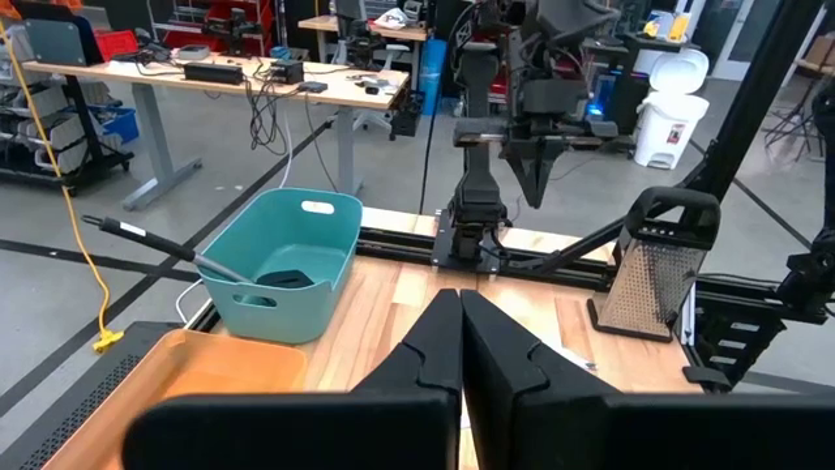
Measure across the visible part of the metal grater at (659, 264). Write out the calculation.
Real span: about 12.1 cm
Endpoints: (618, 247), (694, 280)
Span in pixels = sqrt((694 - 618)^2 + (280 - 247)^2) = 83 px
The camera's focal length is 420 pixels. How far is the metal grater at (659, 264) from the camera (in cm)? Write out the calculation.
Distance = focal length * real span / span in pixels = 420 * 12.1 / 83 = 61.2 cm
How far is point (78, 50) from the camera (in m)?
2.025
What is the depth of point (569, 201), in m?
2.953
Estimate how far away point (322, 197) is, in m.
0.768
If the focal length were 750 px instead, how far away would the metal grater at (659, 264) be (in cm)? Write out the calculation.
Distance = focal length * real span / span in pixels = 750 * 12.1 / 83 = 109.3 cm
